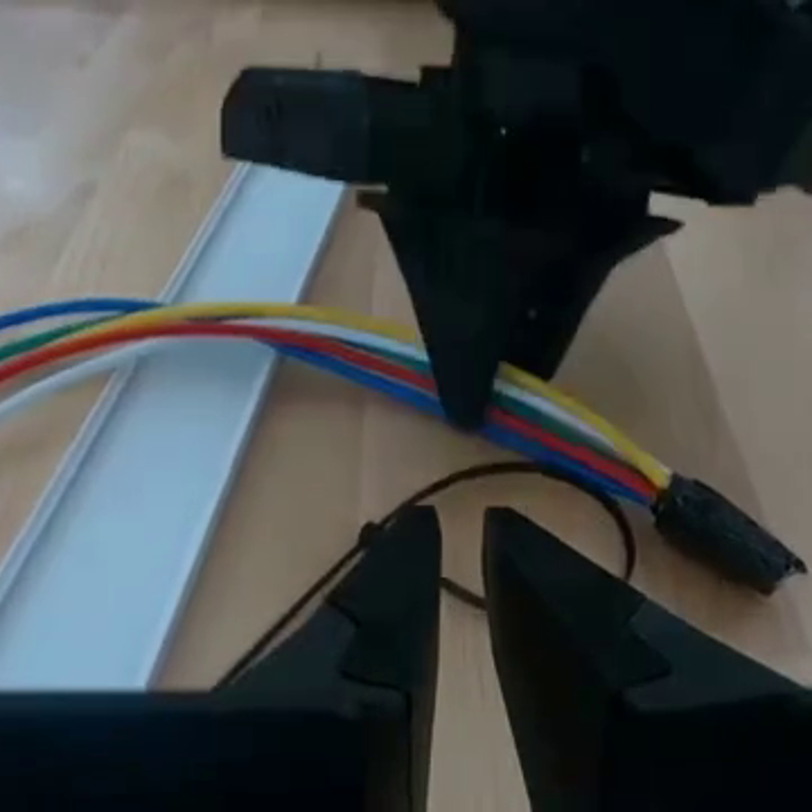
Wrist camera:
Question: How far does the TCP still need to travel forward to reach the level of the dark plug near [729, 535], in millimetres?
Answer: 90 mm

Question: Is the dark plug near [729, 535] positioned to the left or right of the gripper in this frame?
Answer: right

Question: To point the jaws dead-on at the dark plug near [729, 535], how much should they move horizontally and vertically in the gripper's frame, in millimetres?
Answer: right by 84 mm, down by 50 mm

